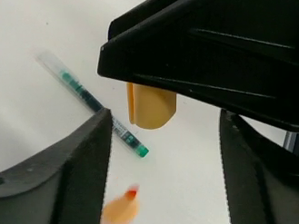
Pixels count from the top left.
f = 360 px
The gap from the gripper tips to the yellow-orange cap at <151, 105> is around 0.7 cm.
